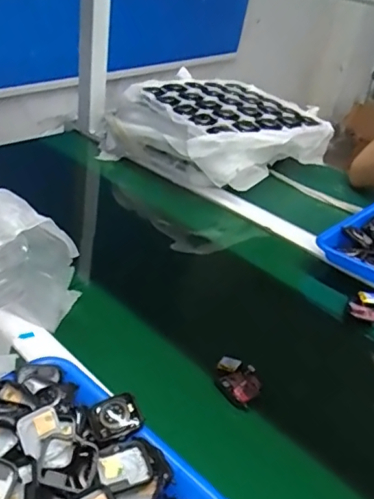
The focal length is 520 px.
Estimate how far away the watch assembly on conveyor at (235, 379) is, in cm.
51.9
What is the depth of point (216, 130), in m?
0.91
